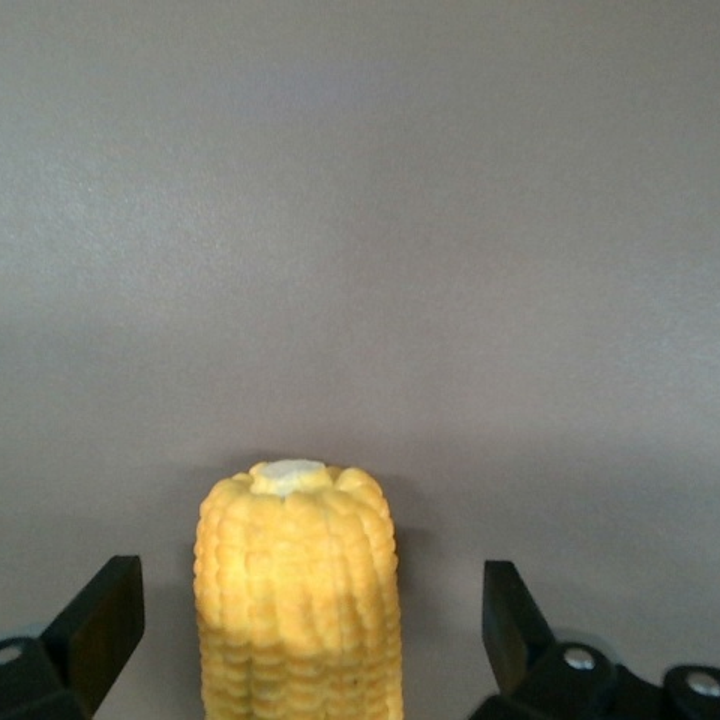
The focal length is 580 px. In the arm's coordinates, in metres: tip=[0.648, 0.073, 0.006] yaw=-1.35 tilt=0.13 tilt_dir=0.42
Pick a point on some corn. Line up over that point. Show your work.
Corn: pixel (297, 602)
Going straight down, the gripper lands at: (318, 573)
Error right in the image ≈ -0.001 m
Error up in the image ≈ 0.005 m (measured in the arm's xy plane; from this camera angle, the point appears below the landing spot)
Image right, in the arm's axes = (cos(yaw), sin(yaw)) = (cos(-1.35), sin(-1.35)) = (0.219, -0.976)
Image up, in the arm's axes = (-sin(yaw), cos(yaw)) = (0.976, 0.219)
Move = error right × image right + error up × image up = -0.001 × (0.219, -0.976) + 0.005 × (0.976, 0.219) = (0.005, 0.002) m
New position = tip + move = (0.648, 0.073) + (0.005, 0.002) = (0.653, 0.075) m
Distance to move = √(0.005² + 0.002²) = 0.005 m
Lined up before moving (within 0.02 m)? 0.005 < 0.02, so yes
